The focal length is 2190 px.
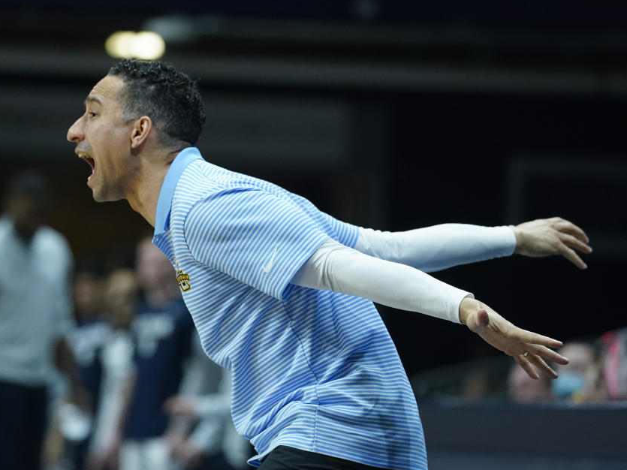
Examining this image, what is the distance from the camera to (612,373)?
30.5 feet

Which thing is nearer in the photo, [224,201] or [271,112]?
[224,201]

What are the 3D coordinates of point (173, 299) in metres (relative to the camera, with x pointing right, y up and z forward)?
(-0.84, -0.39, 13.14)

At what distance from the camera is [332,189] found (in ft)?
69.7

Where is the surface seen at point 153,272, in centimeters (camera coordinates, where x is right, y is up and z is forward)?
(-97, -23, 1323)

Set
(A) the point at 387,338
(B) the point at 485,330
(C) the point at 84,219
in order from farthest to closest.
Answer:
(C) the point at 84,219, (A) the point at 387,338, (B) the point at 485,330

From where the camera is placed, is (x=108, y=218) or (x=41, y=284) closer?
(x=41, y=284)

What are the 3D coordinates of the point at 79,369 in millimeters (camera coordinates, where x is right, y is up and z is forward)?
(-1655, -952, 15456)

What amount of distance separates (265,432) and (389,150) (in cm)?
1639

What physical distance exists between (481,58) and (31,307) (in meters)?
7.23

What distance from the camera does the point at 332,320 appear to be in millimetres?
4778

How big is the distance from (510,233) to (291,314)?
3.09 feet

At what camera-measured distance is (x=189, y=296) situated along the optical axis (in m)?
4.92

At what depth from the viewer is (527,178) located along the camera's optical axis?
20.9 m

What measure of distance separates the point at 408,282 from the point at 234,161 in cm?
1672

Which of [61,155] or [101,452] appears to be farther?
[61,155]

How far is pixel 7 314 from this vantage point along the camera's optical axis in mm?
13079

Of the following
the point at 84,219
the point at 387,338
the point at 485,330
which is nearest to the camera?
the point at 485,330

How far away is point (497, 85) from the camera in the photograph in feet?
65.0

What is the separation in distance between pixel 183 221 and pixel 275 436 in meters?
0.53

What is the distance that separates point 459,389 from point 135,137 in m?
7.84

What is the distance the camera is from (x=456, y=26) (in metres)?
17.5

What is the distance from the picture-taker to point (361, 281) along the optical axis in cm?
431
